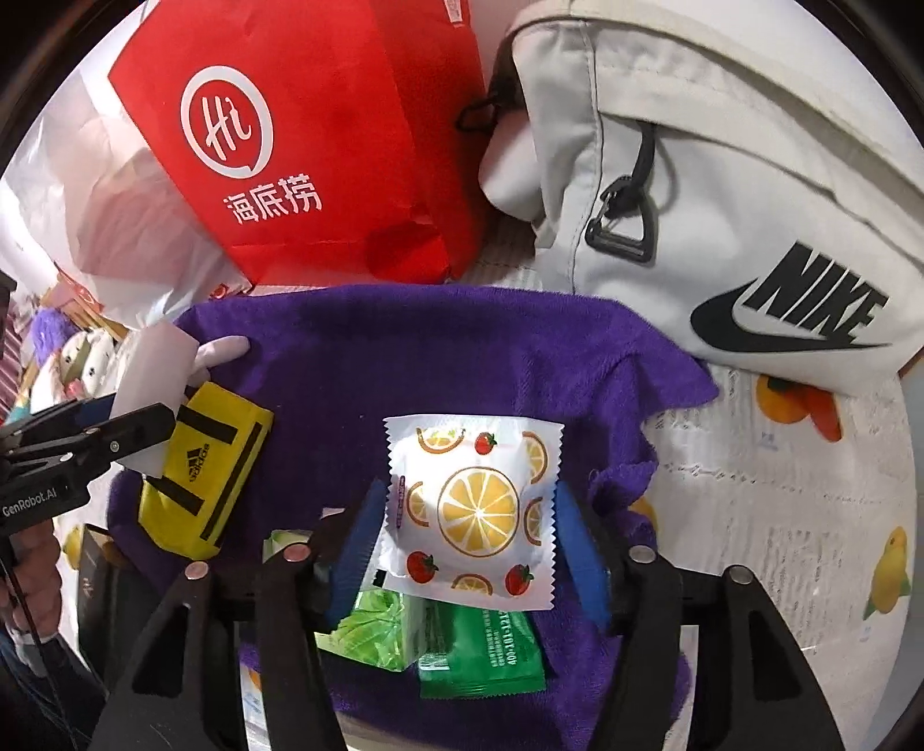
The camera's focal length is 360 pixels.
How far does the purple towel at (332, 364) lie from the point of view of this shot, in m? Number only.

0.214

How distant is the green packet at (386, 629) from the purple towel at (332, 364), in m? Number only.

0.158

